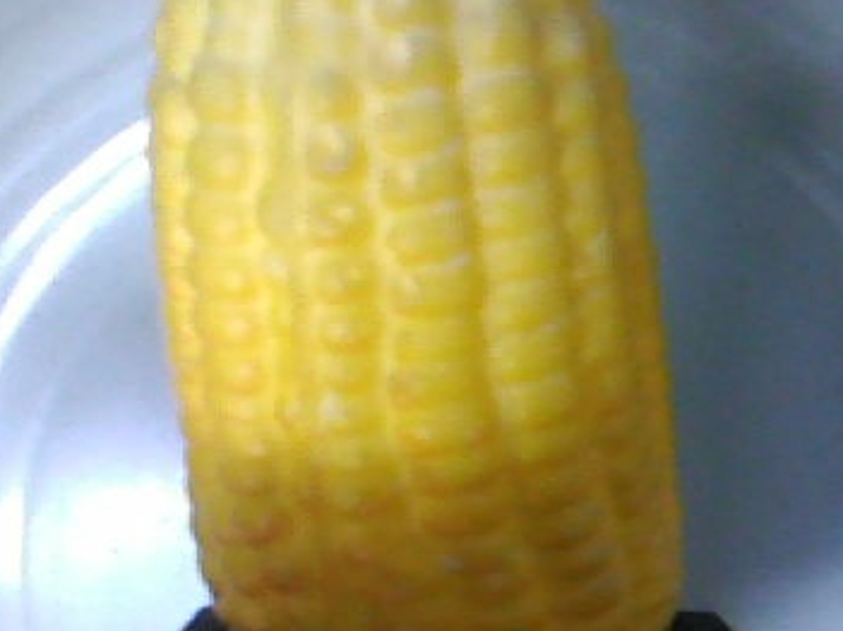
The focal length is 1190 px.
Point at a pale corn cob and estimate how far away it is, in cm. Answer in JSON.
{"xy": [407, 260], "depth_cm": 8.8}
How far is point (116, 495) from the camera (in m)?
0.167
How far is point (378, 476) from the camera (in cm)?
9.2
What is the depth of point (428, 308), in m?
0.089
